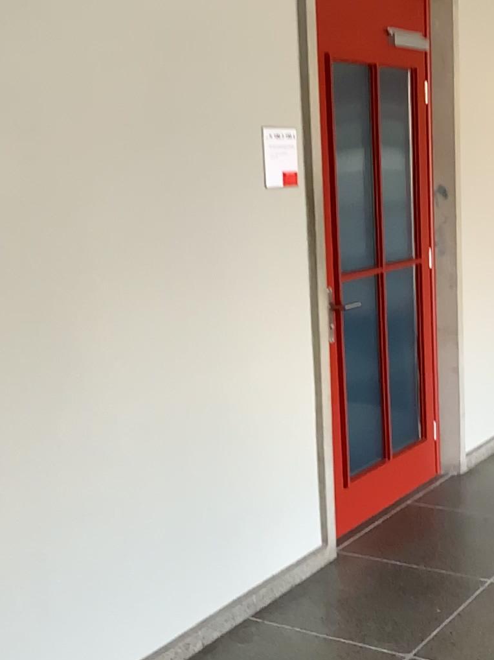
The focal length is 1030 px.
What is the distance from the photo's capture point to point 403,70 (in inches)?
187

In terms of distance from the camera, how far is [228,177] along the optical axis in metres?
3.57

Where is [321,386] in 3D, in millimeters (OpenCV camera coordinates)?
(296, 224, 4097)

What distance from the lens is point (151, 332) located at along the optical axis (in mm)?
3259

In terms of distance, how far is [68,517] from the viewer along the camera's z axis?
118 inches

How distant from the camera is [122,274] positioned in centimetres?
313

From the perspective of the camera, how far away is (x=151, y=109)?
3205mm

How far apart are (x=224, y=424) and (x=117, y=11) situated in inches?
55.2

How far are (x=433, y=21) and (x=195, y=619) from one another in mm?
2957

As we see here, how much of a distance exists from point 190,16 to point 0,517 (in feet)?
5.46

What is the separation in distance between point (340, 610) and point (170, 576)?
2.21 feet

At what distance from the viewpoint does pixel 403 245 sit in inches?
191

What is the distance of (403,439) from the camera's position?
489cm

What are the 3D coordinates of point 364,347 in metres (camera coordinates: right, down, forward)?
(0.52, 0.08, 4.52)

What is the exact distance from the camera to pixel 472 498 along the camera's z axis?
15.8 ft

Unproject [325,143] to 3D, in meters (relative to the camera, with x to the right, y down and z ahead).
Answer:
(0.31, -0.73, 4.05)
